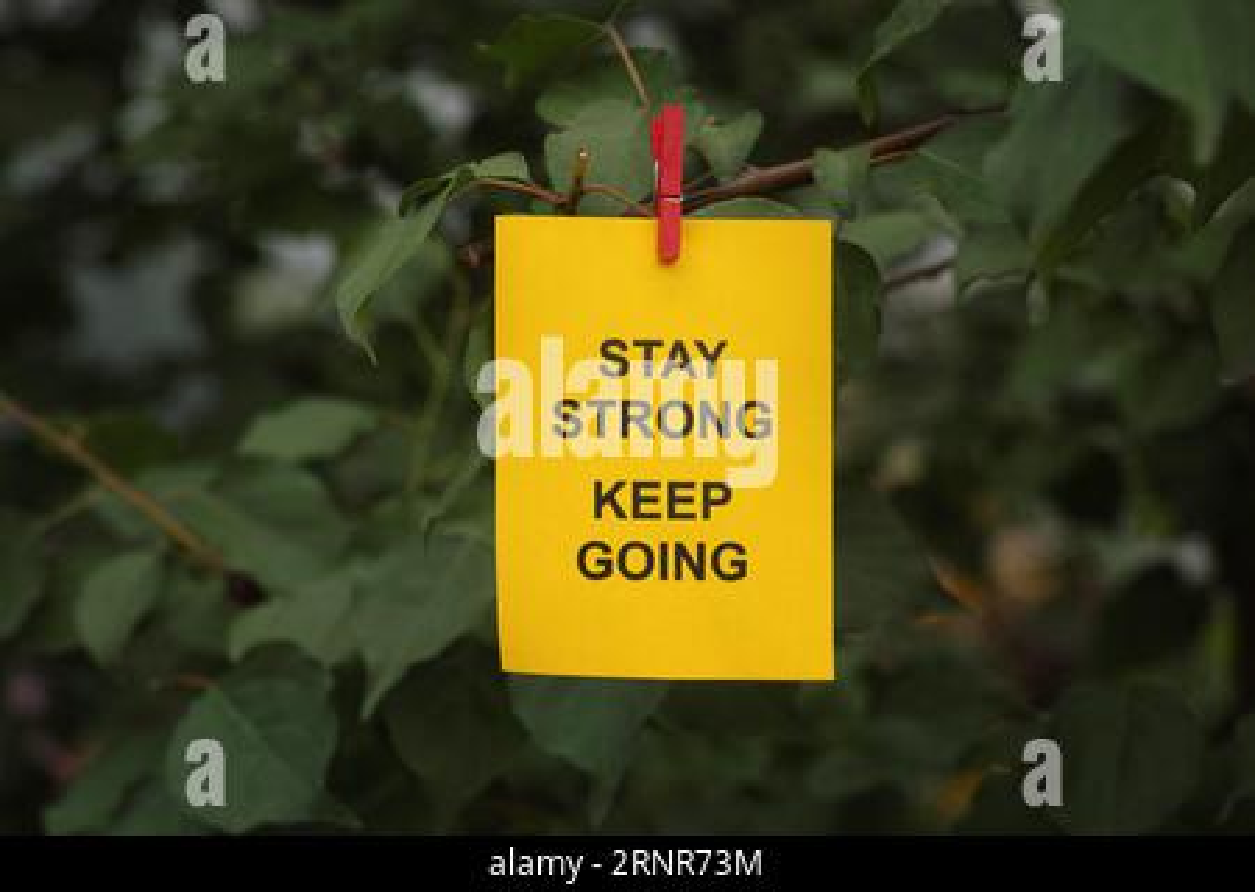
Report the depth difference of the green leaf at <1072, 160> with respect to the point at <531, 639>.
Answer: Approximately -90 mm.
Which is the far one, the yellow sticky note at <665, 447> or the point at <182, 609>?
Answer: I'd go with the point at <182, 609>.
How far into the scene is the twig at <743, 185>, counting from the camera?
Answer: Close to 661 mm.
